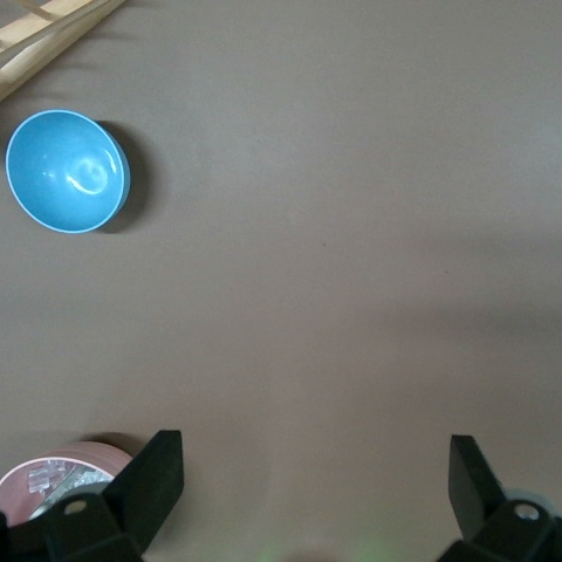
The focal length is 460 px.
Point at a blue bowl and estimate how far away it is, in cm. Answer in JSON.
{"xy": [67, 172], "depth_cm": 53.8}
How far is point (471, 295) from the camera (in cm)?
58.0
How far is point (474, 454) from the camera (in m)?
0.134
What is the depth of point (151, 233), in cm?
57.0
